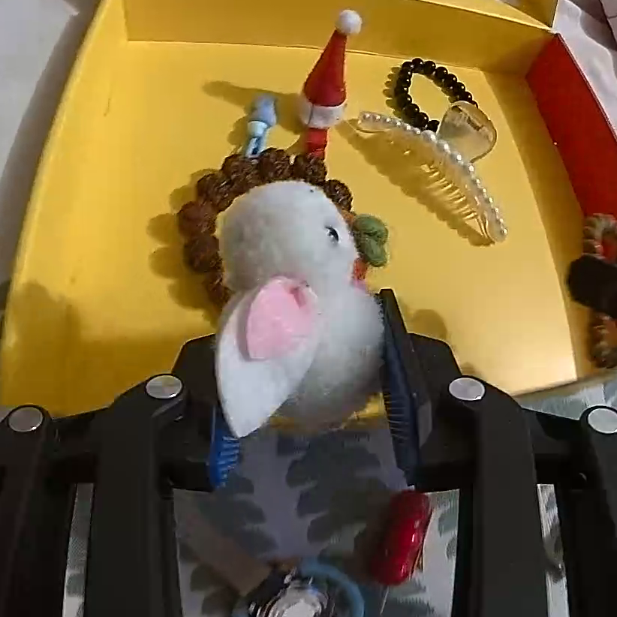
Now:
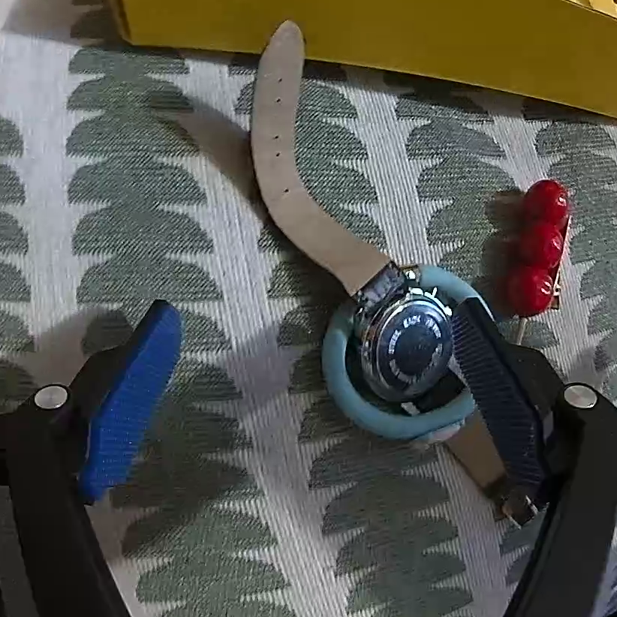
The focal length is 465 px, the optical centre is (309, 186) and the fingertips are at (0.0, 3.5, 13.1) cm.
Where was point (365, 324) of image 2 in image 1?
[257, 609]
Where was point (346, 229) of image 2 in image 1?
[239, 547]
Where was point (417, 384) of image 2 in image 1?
out of view
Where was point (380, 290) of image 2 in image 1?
[265, 591]
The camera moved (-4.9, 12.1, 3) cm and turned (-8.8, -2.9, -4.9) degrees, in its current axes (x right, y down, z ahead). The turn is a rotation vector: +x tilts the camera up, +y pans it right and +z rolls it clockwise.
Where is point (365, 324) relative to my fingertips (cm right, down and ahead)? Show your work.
Match in image 1: (257, 609)
Lens distortion: too large to triangulate
Estimated depth ≈ 14.0 cm
Right of the camera = (x - centre x) * depth / focal length = (365 - 309) * 14.0 / 465 = 1.7 cm
Down from the camera = (y - centre y) * depth / focal length = (324 - 186) * 14.0 / 465 = 4.2 cm
From the fingertips = (right, down, depth) - fingertips = (1.7, 4.2, 14.0) - (0.0, 3.5, 13.1) = (1.7, 0.7, 0.9) cm
Between the fingers? maybe
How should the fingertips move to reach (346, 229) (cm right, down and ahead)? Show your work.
Match in image 1: (239, 547)
Lens distortion: too large to triangulate
Estimated depth ≈ 16.1 cm
Right of the camera = (x - centre x) * depth / focal length = (346 - 309) * 16.1 / 465 = 1.3 cm
Down from the camera = (y - centre y) * depth / focal length = (229 - 186) * 16.1 / 465 = 1.5 cm
From the fingertips = (right, down, depth) - fingertips = (1.3, 1.5, 16.1) - (0.0, 3.5, 13.1) = (1.3, -2.0, 3.0) cm
Between the fingers? no
